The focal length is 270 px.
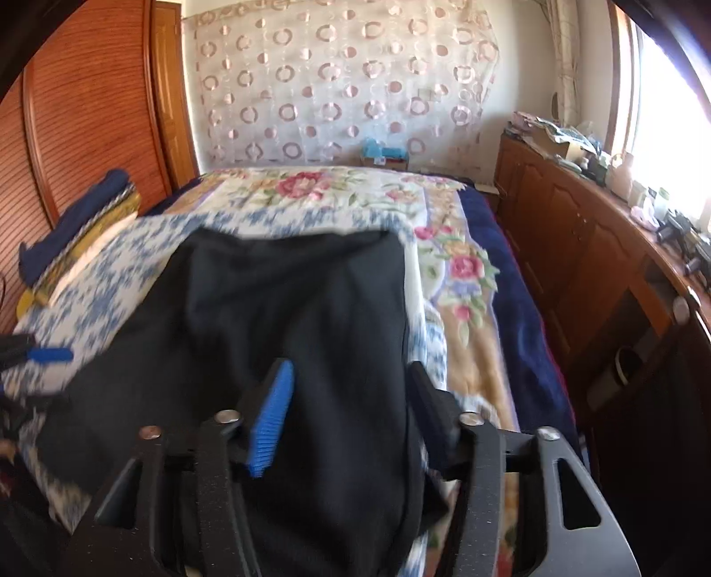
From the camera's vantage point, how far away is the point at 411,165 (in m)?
1.805

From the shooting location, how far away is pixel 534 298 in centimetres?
125.4

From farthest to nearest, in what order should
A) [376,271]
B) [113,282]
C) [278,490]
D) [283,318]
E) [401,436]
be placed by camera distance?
[113,282]
[376,271]
[283,318]
[401,436]
[278,490]

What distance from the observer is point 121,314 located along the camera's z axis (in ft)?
0.775

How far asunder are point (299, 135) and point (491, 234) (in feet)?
5.251

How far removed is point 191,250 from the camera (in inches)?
10.32

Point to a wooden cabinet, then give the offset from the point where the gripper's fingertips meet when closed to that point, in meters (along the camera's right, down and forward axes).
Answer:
[578, 249], offset (0.991, -0.230, 0.733)

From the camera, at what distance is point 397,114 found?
1.603 metres

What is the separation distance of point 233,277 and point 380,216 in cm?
21.4

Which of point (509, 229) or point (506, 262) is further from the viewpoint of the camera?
point (509, 229)

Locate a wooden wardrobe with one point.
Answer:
[89,111]

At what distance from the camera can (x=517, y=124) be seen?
1.311 meters

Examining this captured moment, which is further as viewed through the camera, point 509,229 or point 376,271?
point 509,229

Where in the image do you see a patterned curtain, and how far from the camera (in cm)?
(347,84), 148.7 cm

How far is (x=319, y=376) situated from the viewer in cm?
15.9

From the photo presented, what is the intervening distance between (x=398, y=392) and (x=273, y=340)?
0.090m

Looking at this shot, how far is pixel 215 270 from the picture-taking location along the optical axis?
247 mm

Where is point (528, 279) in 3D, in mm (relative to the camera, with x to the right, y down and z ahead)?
(1032, -84, 1332)

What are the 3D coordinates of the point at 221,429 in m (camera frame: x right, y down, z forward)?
(-0.037, 0.040, 0.068)

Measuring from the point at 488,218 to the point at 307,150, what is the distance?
1.481 m
